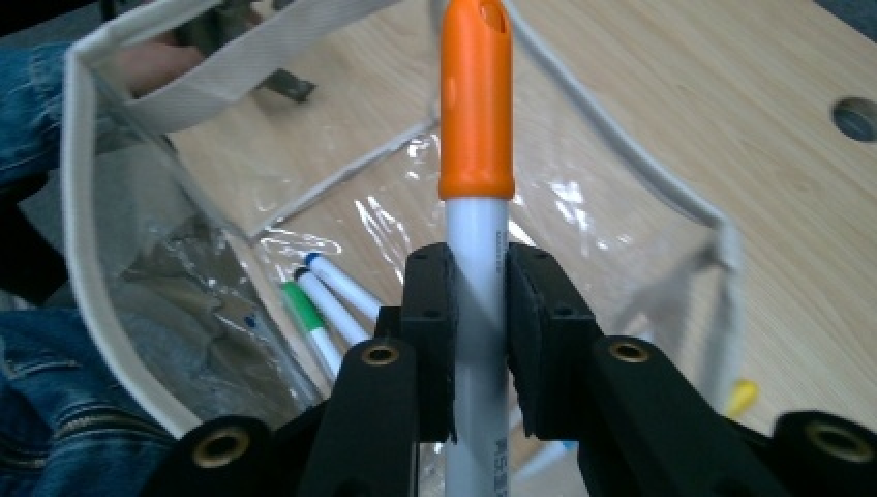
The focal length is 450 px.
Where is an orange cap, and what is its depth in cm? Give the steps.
Position in the image: (476, 106)
Edge pixels: (441, 99), (511, 99)
Span in the image = 511 − 441 = 70 px
Actual span ≈ 1.8 cm
Depth = focal length × actual span / span in the image = 450 × 1.8 / 70 = 11.6 cm
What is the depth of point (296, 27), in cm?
26.1
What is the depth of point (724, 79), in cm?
41.9
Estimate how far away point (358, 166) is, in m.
0.39
